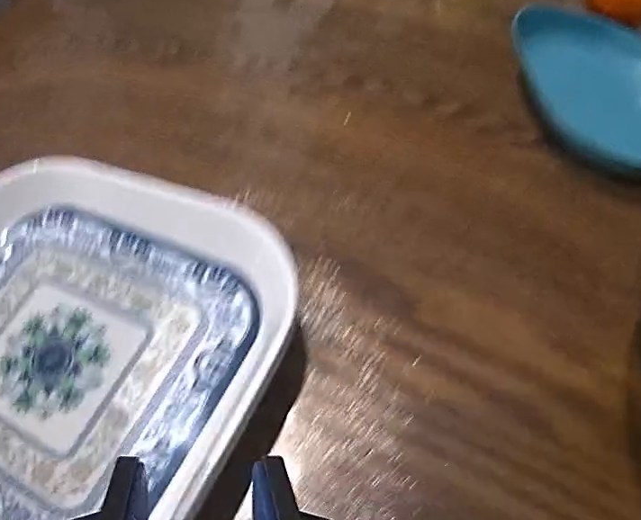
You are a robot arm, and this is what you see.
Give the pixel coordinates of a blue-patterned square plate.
(x=64, y=354)
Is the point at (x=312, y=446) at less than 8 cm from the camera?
no
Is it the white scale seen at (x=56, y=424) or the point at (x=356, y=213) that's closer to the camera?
not found
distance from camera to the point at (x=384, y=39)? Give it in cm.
31.0 cm
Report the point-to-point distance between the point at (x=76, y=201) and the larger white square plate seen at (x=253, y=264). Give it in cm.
8.2 cm
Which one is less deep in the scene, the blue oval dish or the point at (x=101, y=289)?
the point at (x=101, y=289)
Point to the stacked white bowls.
not found
